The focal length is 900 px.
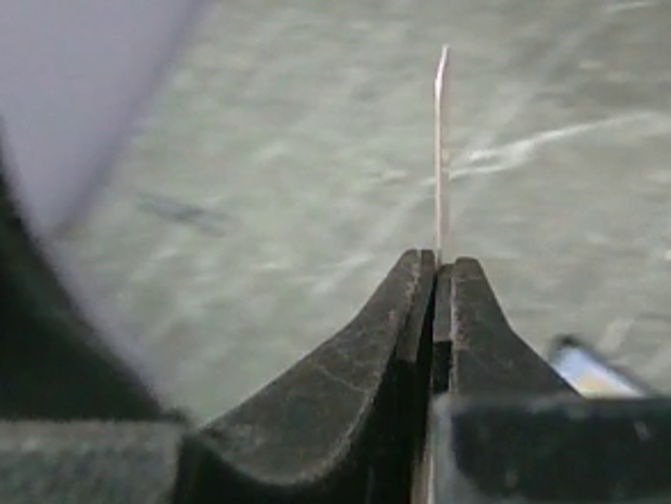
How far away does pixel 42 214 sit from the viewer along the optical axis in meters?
0.829

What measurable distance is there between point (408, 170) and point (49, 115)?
14.61 inches

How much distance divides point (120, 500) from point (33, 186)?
820mm

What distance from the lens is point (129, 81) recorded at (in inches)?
31.85

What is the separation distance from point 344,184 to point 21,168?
33.7cm

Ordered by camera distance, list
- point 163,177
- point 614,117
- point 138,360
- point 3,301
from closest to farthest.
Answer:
point 3,301 → point 614,117 → point 138,360 → point 163,177

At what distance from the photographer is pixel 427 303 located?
0.390 feet

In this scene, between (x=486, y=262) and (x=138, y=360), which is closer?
(x=486, y=262)

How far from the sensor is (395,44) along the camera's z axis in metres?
0.602

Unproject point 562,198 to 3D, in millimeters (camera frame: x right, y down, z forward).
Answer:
(121, -28, 470)

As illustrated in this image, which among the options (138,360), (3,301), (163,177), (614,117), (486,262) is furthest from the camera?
(163,177)

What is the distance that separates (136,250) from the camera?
0.746 m

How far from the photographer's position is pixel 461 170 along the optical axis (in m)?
0.526

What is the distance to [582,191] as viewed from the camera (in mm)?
462

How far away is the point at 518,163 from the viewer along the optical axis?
49.7 centimetres

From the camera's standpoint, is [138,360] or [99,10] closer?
[138,360]

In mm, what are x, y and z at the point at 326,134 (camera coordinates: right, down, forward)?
(-6, -81, 624)

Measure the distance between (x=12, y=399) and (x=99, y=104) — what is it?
0.538m

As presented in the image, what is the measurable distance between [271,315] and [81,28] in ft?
1.056

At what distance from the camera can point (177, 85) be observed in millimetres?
781

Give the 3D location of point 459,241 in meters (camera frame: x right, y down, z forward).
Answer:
(0.071, -0.006, 0.512)

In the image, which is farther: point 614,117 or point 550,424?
point 614,117

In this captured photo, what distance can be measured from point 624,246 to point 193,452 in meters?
0.426
